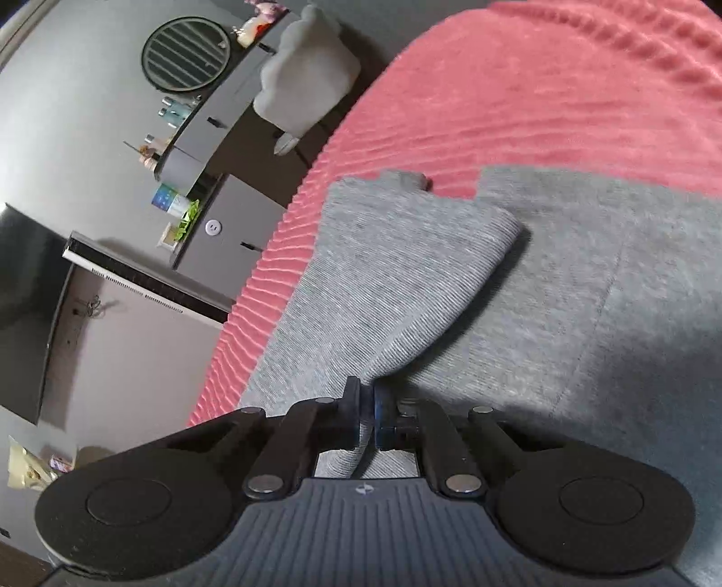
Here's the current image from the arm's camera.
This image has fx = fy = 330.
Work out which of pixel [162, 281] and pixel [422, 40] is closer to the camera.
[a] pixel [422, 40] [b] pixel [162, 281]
a
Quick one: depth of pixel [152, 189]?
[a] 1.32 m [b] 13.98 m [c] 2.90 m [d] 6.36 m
a
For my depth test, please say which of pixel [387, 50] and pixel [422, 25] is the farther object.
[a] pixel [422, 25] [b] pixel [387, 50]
b
